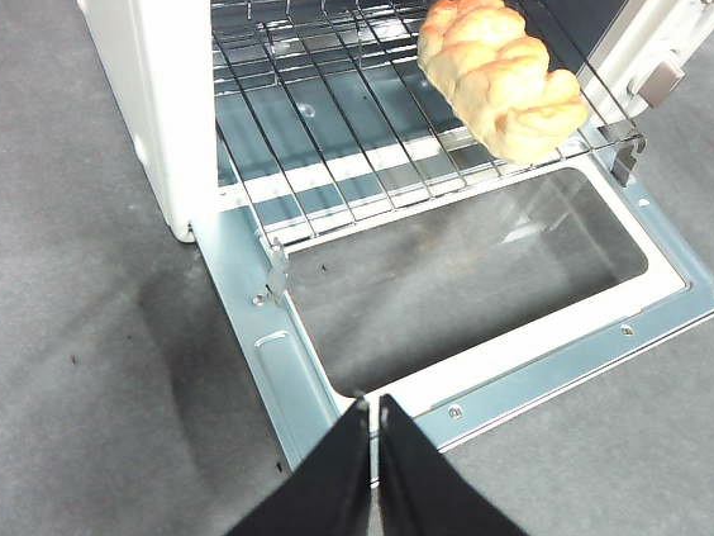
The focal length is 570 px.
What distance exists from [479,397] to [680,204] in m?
0.27

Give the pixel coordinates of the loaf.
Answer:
(501, 72)

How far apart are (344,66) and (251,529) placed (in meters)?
0.38

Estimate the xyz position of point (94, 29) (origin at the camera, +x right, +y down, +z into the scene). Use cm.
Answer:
(-15.6, -14.1, 35.0)

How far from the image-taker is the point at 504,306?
36.8 centimetres

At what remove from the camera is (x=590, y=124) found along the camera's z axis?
1.393 ft

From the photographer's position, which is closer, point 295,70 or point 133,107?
point 133,107

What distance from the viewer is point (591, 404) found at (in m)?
0.34

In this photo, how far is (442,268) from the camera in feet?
1.23

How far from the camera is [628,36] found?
34.6cm

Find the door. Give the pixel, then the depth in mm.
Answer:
(556, 368), 304 mm

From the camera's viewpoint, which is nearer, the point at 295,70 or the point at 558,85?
the point at 558,85

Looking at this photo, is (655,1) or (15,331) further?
(655,1)

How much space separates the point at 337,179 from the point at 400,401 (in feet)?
0.45

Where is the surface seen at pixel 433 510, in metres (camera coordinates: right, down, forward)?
(0.010, 0.032, 0.075)

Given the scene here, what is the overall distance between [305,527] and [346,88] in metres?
0.36

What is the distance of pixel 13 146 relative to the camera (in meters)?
0.36

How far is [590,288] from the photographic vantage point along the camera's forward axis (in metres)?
0.39

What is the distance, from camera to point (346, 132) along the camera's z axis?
1.246ft
